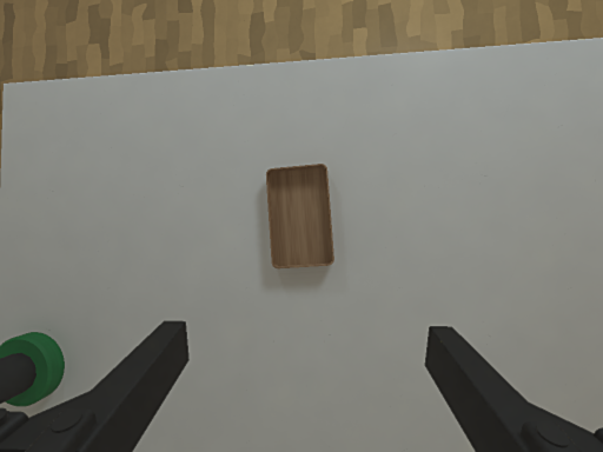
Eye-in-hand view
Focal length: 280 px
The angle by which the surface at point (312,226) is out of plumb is 90 degrees.
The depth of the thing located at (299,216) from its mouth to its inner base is 14 mm.
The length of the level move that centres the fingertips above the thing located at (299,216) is 68 mm.
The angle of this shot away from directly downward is 6 degrees.
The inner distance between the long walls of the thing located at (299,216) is 72 mm.
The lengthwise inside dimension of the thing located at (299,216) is 120 mm.
